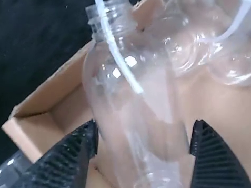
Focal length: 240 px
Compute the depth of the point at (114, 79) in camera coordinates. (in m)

around 0.11 m

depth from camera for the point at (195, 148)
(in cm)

around 11 cm

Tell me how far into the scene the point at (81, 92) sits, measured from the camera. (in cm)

around 16 cm

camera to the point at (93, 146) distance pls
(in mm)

around 119 mm

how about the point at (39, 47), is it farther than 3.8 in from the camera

yes

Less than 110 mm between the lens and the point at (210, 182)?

yes

